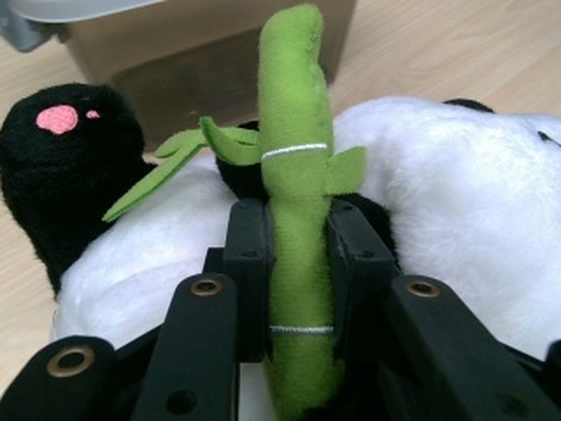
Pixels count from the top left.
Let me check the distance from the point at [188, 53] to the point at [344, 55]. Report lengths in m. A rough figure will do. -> about 0.18 m
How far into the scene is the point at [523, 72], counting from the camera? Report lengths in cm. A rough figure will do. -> about 35 cm
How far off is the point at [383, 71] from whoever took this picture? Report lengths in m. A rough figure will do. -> about 0.35 m
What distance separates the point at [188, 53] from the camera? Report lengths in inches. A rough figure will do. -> about 10 in
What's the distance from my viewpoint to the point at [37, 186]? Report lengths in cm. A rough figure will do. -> about 9 cm
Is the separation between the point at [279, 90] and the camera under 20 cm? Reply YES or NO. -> YES
